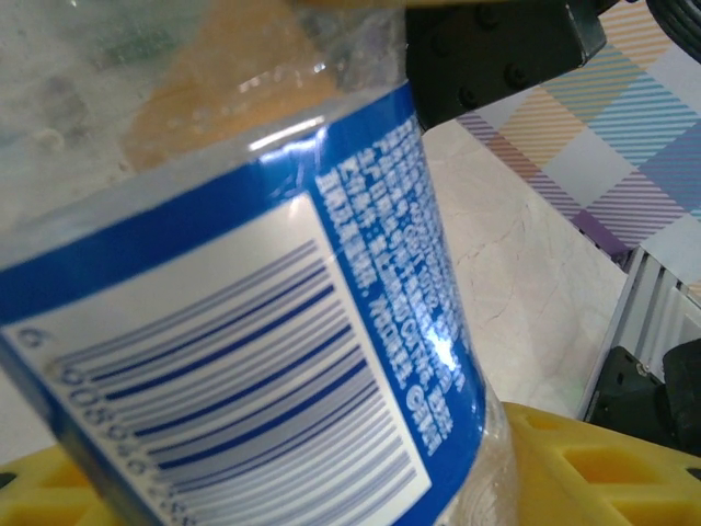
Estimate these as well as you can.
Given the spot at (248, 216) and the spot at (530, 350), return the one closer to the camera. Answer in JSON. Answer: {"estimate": "spot at (248, 216)"}
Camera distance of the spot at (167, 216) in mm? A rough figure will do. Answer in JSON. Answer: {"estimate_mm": 44}
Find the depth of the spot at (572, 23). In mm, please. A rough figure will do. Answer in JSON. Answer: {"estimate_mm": 84}
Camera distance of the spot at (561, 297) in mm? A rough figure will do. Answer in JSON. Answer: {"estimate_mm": 497}
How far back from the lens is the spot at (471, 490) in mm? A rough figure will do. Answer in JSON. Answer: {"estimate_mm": 64}
